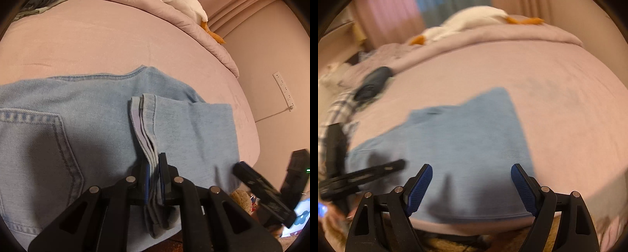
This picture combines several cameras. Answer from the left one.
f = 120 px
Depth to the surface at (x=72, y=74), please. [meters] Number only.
0.103
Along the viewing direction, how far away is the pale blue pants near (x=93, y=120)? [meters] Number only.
0.102
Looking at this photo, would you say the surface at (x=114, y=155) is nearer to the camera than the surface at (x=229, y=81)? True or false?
true
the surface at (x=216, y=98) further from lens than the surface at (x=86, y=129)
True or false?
true
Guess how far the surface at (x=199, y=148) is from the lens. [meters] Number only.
0.166
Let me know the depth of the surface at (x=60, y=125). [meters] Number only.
0.082
